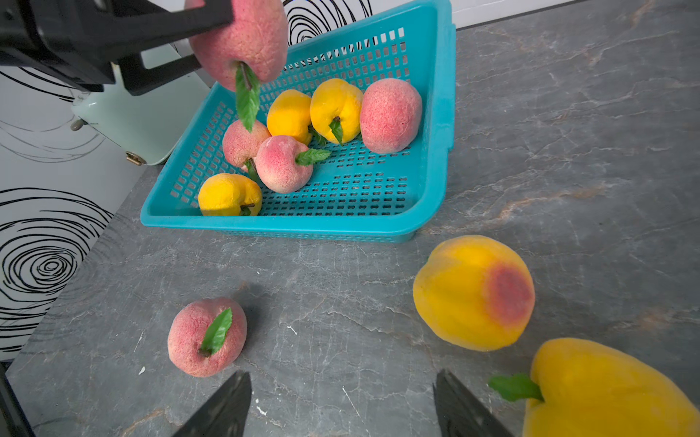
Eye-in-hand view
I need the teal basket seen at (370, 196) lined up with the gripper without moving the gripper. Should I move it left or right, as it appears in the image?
left
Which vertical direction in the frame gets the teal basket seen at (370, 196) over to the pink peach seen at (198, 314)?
down
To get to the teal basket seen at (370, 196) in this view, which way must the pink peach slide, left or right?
right
